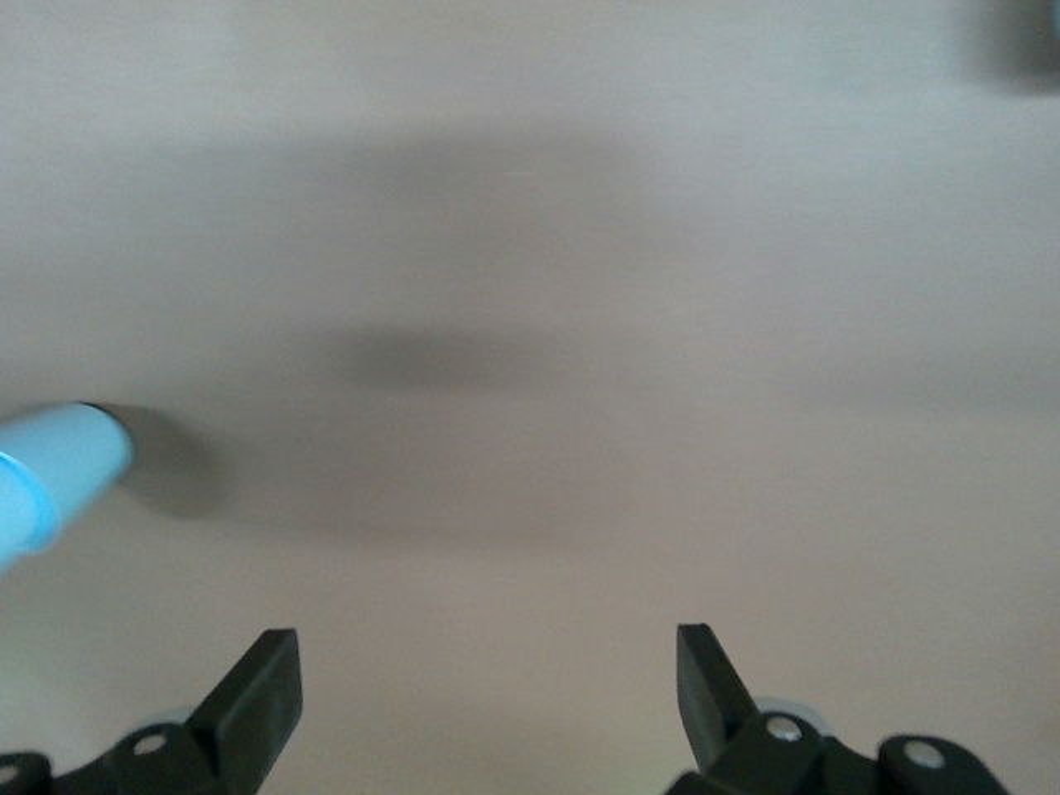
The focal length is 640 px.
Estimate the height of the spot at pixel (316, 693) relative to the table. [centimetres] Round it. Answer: ~0 cm
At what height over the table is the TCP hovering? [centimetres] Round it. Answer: ~25 cm
